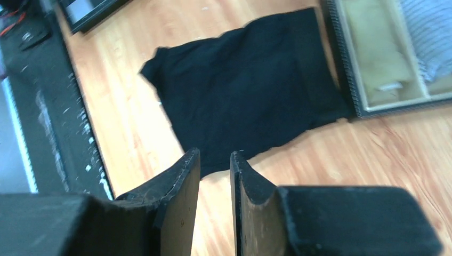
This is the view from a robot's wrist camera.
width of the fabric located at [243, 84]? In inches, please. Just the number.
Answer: 8.9
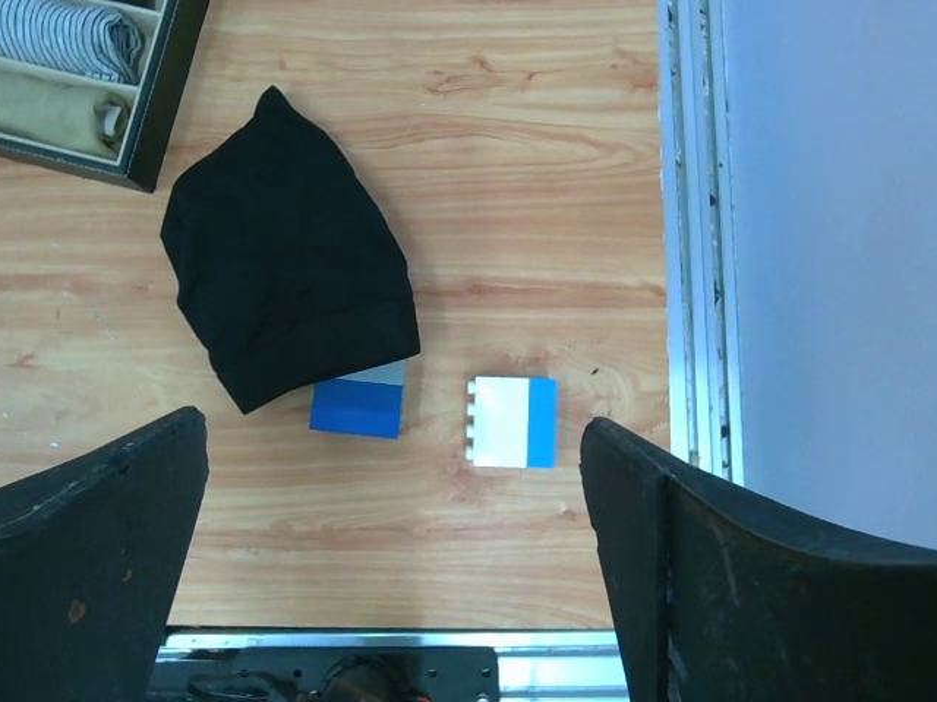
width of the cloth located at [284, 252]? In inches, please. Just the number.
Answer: 6.5
